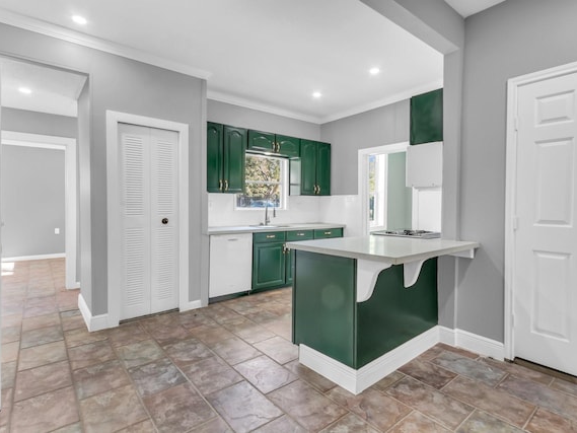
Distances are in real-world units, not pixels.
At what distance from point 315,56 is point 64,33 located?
2.29 meters

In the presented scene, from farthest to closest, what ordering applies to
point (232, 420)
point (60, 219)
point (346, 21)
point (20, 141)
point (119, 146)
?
1. point (60, 219)
2. point (20, 141)
3. point (119, 146)
4. point (346, 21)
5. point (232, 420)

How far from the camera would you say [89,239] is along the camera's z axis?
10.6 ft

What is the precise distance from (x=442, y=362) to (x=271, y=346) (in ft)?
4.51

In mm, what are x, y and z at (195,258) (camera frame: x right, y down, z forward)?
(-1085, 485, 3797)

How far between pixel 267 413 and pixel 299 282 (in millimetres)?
925

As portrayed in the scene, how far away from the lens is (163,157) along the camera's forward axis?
3.55m

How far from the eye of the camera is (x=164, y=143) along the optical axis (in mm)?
3547

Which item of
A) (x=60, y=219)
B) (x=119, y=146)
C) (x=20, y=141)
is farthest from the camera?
(x=60, y=219)

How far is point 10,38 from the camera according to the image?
2.72 meters

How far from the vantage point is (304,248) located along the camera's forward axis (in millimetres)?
2287

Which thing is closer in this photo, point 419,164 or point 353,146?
point 419,164

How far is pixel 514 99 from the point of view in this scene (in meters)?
2.35

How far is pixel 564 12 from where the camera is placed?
211 cm

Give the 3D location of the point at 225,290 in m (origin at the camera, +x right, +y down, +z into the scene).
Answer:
(-0.79, 0.94, 4.10)

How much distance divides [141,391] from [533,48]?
3584 mm

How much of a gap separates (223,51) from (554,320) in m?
3.62

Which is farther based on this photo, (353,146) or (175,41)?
(353,146)

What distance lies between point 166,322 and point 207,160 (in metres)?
1.99

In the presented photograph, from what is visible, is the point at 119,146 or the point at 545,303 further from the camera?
the point at 119,146

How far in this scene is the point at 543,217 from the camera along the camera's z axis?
2.25m

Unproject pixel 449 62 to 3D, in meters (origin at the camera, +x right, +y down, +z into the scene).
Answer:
(1.36, -1.30, 2.67)

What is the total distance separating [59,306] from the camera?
394 cm
